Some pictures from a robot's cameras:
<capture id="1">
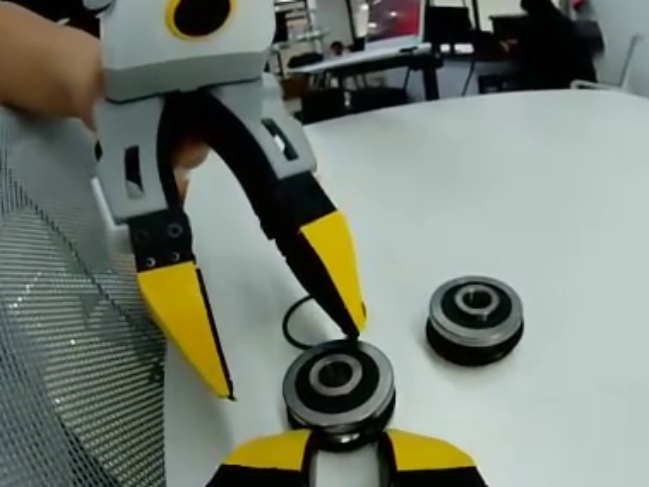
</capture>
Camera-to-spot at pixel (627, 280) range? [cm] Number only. 15.4
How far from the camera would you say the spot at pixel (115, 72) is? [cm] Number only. 11.1
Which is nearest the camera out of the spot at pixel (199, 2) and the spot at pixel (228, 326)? spot at pixel (199, 2)
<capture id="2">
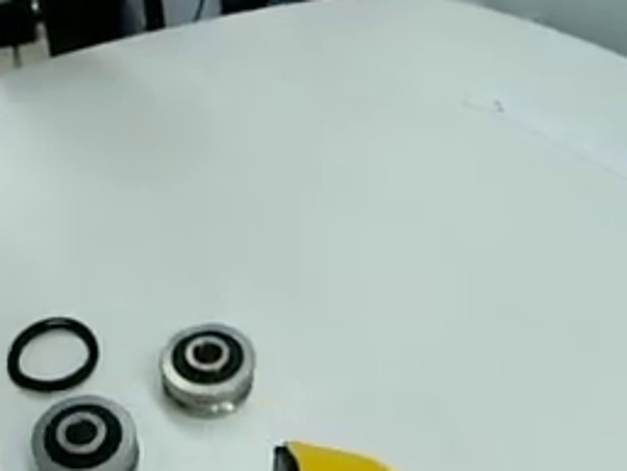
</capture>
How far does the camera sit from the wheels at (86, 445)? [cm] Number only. 17.0
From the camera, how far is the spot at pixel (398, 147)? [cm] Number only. 43.6
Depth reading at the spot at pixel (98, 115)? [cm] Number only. 44.5
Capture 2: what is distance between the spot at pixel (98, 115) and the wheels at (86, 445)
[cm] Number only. 35.8
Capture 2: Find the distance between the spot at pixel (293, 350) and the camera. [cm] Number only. 24.9
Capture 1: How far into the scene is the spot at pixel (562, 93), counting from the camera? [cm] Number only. 68.8
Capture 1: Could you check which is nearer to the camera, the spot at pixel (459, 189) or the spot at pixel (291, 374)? spot at pixel (291, 374)
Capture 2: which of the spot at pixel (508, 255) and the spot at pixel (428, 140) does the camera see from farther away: spot at pixel (428, 140)
